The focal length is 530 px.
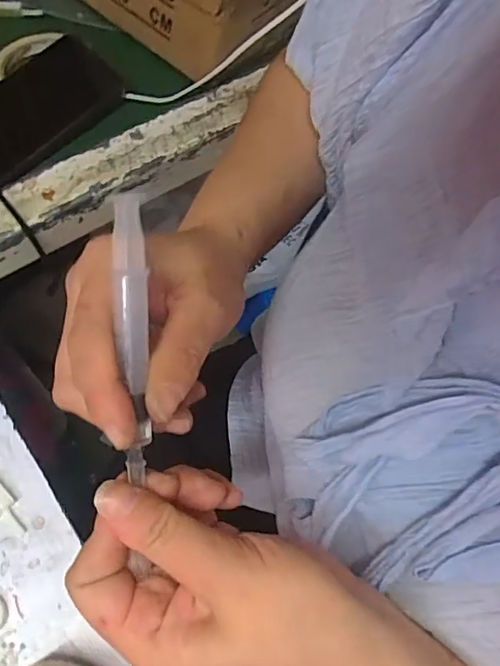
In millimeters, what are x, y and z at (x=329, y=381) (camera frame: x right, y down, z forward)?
(32, 24, 257)

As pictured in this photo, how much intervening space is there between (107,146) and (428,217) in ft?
1.000

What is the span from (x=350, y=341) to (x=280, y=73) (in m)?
0.218

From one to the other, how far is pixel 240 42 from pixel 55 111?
0.594 ft

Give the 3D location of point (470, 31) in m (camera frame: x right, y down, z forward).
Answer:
(0.074, -0.108, 0.221)

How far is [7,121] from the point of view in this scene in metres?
0.472

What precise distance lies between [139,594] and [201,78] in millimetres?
452

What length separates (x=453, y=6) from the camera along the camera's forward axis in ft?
0.737

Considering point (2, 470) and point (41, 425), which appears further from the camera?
point (41, 425)

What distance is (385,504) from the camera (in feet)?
0.816

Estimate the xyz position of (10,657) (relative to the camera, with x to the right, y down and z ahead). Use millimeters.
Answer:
(-144, 196, 281)

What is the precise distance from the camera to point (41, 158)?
1.422 feet

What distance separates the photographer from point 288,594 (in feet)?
0.606

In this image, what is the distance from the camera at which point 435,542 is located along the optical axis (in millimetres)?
220

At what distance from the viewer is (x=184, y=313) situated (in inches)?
8.48

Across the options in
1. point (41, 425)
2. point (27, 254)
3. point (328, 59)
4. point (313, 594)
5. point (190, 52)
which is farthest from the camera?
point (41, 425)

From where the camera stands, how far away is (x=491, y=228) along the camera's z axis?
0.195 meters

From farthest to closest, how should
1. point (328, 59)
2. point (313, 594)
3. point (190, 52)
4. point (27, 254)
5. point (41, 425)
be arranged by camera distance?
point (41, 425), point (190, 52), point (27, 254), point (328, 59), point (313, 594)

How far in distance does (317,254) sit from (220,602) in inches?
6.90

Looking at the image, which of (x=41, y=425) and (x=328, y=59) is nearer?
(x=328, y=59)

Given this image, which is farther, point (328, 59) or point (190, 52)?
point (190, 52)

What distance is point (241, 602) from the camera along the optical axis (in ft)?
0.595

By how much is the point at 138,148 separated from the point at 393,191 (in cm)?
27.4
